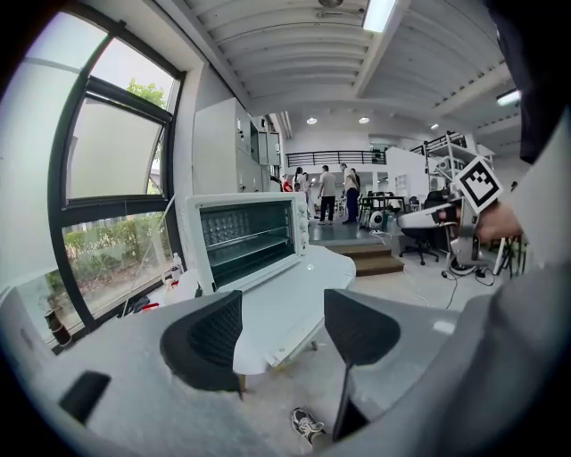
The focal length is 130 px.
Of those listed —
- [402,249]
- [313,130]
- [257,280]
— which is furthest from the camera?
[313,130]

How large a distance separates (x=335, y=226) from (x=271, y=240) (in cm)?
307.6

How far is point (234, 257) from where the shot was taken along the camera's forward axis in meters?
0.38

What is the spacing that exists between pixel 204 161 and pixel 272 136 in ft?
2.89

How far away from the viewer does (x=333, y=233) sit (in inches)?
104.71

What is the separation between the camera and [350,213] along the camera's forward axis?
3603 mm

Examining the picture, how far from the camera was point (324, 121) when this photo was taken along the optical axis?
5334 millimetres

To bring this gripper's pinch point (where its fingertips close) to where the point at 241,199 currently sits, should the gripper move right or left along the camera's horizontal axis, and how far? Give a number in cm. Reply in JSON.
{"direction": "left", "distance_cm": 12.3}

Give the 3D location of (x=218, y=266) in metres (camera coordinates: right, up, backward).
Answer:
(-0.202, -0.126, -0.369)

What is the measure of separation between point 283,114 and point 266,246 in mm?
6713

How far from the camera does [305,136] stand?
5811mm

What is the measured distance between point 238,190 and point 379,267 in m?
1.83

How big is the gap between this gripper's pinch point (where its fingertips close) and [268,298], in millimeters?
255

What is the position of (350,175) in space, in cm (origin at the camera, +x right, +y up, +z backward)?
(179.1, 136.6, -339.7)

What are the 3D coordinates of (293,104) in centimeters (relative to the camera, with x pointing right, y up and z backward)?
(12.8, 204.4, -184.0)

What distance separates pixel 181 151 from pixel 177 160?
8.5 centimetres

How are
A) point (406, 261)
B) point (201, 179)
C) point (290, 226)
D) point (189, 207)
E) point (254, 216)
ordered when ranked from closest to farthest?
point (189, 207) → point (290, 226) → point (254, 216) → point (201, 179) → point (406, 261)

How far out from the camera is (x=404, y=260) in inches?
64.06

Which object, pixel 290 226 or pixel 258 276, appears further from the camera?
pixel 290 226

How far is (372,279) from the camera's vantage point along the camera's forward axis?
1413mm

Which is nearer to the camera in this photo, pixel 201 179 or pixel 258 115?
pixel 201 179

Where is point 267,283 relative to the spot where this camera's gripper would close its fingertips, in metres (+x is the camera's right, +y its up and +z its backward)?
(-0.064, -0.125, -0.275)

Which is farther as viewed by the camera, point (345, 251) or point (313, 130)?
point (313, 130)

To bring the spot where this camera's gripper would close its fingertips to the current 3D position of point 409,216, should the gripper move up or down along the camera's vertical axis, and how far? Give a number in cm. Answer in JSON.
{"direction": "up", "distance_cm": 6.8}

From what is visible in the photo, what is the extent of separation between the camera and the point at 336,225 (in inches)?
134.38

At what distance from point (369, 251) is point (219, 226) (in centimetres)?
200.2

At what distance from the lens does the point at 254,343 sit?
190 millimetres
